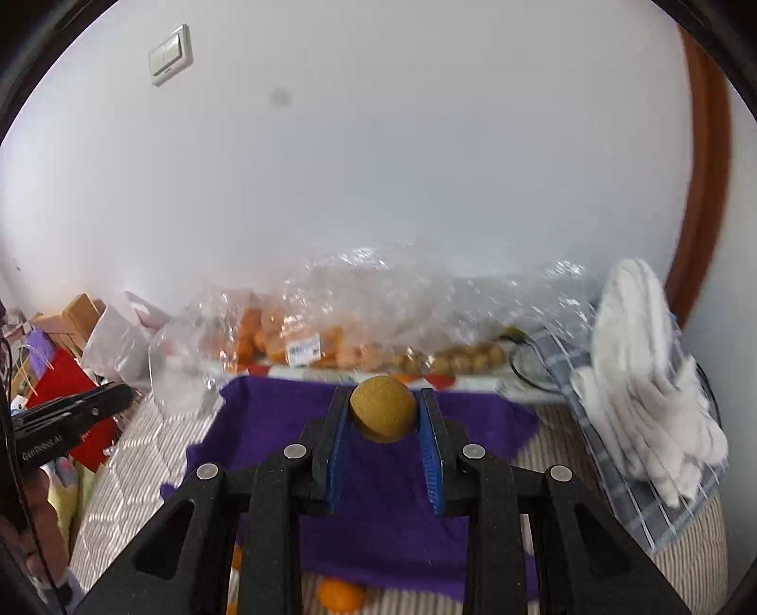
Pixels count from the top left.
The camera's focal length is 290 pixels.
- More than 1 cm wide: is that true of the yellow-green fruit seen at (384, 413)?
A. No B. Yes
- B. Yes
- Work out which of the purple towel seen at (384, 537) and the yellow-green fruit seen at (384, 413) is closer to the camera.
A. the yellow-green fruit B. the purple towel
- A. the yellow-green fruit
